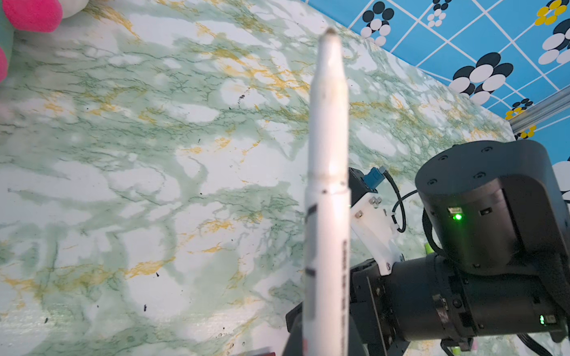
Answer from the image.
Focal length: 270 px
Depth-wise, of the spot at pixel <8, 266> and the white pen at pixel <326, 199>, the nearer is the white pen at pixel <326, 199>.
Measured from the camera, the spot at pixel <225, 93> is 0.36 meters away.
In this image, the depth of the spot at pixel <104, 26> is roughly 0.33 meters.
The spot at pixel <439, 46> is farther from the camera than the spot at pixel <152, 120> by 0.28 meters.
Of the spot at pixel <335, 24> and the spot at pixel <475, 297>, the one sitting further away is the spot at pixel <335, 24>.
